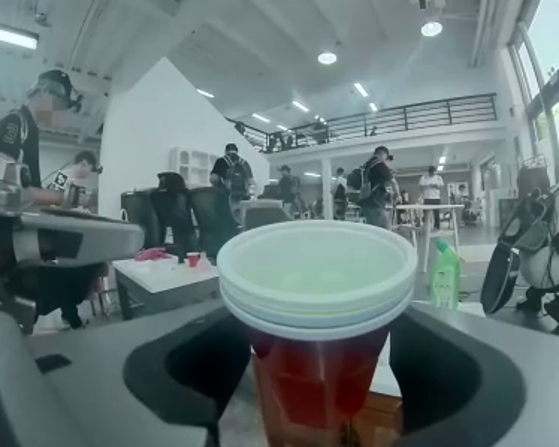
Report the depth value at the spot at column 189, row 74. Approximately 6205 millimetres.
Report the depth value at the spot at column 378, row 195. Approximately 2358 millimetres.
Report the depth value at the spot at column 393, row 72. Approximately 4977 millimetres.
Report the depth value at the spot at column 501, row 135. Approximately 3440 millimetres.
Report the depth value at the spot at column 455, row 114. Approximately 4181 millimetres.
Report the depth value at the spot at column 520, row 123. Approximately 2648 millimetres.
